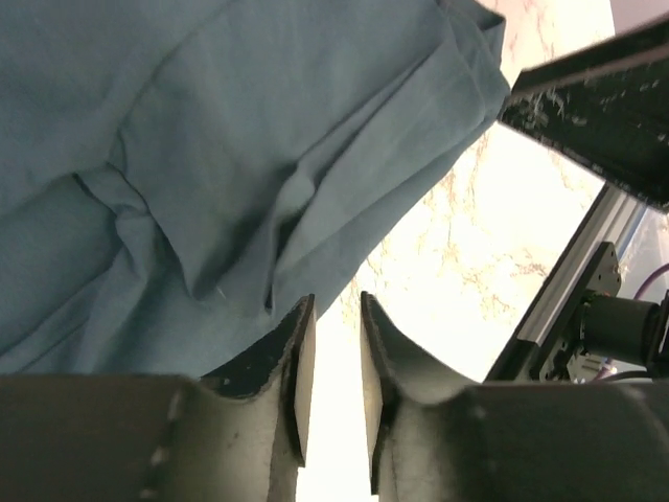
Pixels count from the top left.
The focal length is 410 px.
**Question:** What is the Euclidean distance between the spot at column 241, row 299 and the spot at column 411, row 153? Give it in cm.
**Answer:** about 13 cm

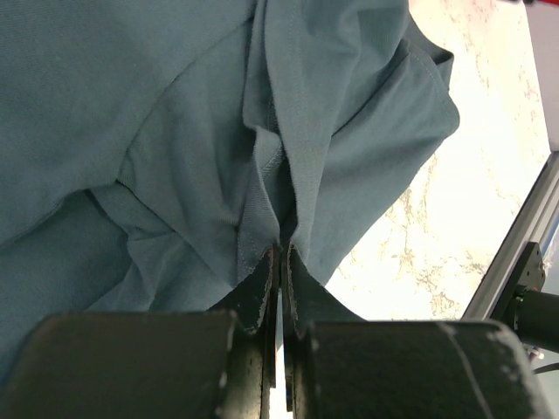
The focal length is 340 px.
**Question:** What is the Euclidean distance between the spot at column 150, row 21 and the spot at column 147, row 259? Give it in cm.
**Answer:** about 10 cm

